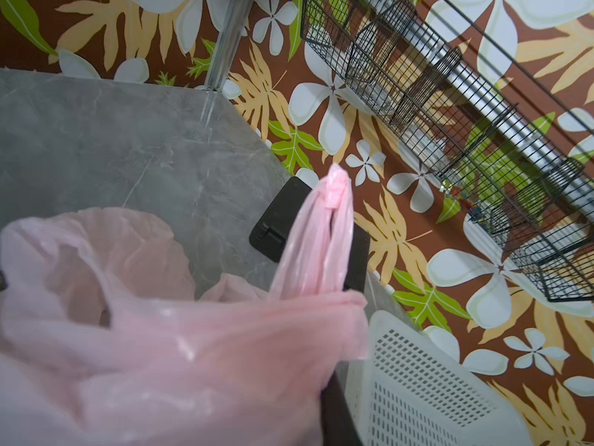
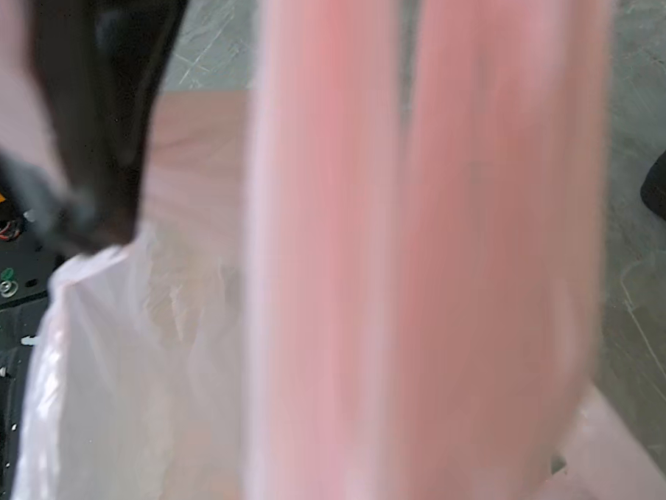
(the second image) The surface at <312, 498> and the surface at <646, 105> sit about 18.9 in from each other.
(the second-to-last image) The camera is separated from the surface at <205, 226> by 17.6 in.
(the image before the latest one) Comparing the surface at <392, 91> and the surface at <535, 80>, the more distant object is the surface at <392, 91>.
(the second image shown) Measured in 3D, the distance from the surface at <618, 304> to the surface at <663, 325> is 1.2 in.
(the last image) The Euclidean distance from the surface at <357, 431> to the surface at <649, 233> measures 14.8 in.
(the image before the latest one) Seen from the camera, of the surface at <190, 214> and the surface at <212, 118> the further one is the surface at <212, 118>.
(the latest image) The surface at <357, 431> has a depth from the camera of 4.6 in.
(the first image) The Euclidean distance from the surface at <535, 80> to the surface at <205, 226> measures 22.2 in.
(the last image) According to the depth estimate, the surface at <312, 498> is 4.7 in from the camera.
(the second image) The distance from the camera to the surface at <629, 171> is 16.5 in.
